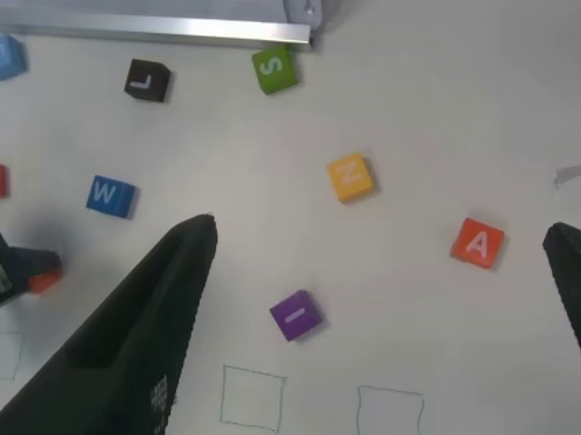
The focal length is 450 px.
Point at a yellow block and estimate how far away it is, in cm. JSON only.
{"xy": [350, 174], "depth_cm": 34.6}
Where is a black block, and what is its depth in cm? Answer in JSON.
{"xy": [148, 80], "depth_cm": 37.5}
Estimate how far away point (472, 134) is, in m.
0.352
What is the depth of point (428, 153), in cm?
35.5
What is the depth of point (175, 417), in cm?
36.5
